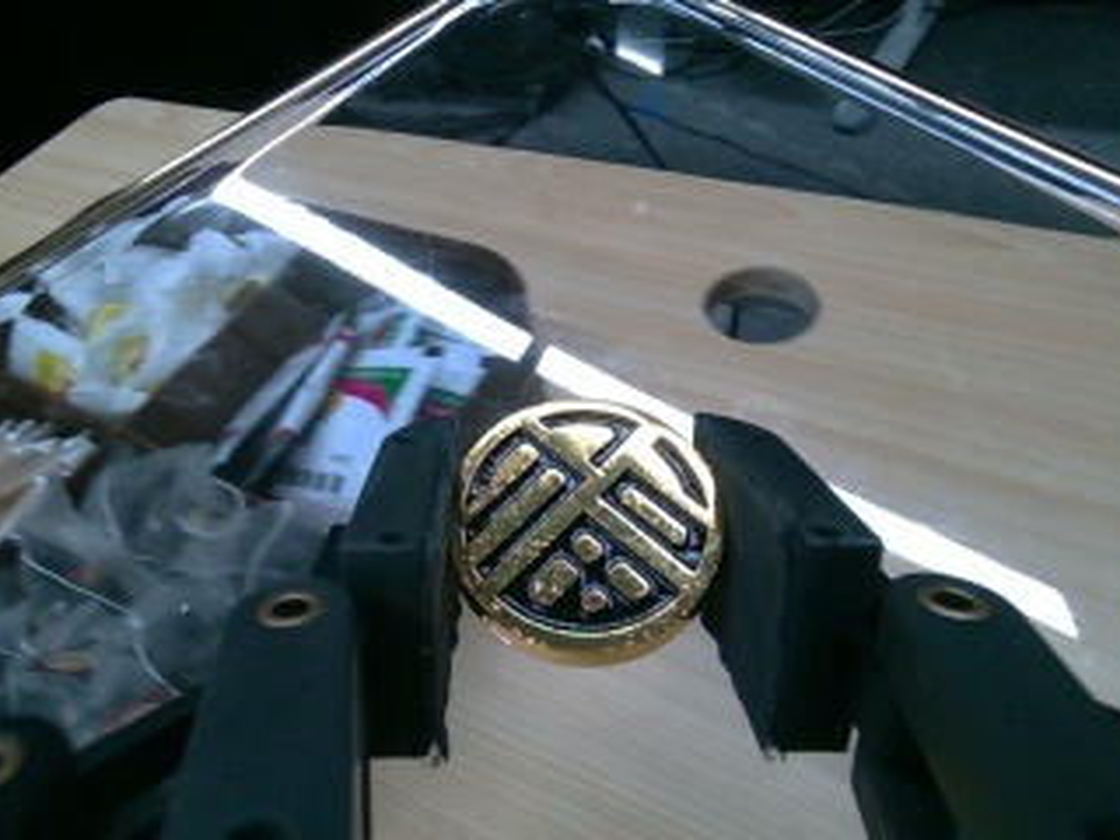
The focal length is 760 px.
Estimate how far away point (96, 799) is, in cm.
6.0
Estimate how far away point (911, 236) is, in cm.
35.1
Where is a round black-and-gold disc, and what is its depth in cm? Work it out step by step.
Location: (586, 544)
Edge pixels: (586, 404), (586, 663)
Size in pixels = 663 - 404 = 259 px
Real size: about 3.2 cm
Depth = focal length * real size / size in pixels = 760 * 3.2 / 259 = 9.4 cm
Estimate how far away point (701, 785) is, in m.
0.22
